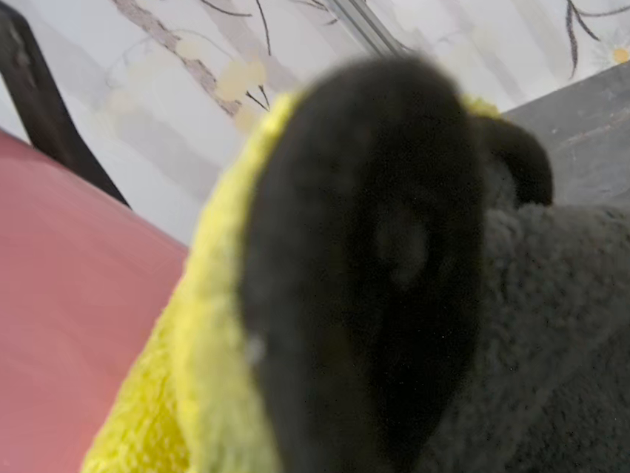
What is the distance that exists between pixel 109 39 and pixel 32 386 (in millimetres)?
671

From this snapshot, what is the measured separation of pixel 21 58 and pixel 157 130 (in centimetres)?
60.3

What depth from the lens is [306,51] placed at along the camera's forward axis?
778mm

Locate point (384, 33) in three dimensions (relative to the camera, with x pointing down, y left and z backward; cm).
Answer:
(-31.3, -11.8, -80.9)

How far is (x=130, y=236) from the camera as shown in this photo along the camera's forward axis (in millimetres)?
113

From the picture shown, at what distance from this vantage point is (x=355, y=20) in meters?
0.800

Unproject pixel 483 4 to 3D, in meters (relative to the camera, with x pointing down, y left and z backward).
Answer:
(-0.304, -0.238, -0.674)

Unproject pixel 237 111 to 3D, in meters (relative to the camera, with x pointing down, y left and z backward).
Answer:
(-0.172, 0.110, -0.735)

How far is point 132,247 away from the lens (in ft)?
0.365

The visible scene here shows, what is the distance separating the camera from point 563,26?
623 millimetres

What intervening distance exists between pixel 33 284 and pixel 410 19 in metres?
0.769

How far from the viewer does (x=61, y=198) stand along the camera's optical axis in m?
0.109

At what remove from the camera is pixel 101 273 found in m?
0.105

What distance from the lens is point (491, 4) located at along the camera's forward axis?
668 millimetres

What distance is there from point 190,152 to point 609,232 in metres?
0.678

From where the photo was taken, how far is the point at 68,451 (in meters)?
0.099

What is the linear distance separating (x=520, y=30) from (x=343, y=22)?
0.282 meters
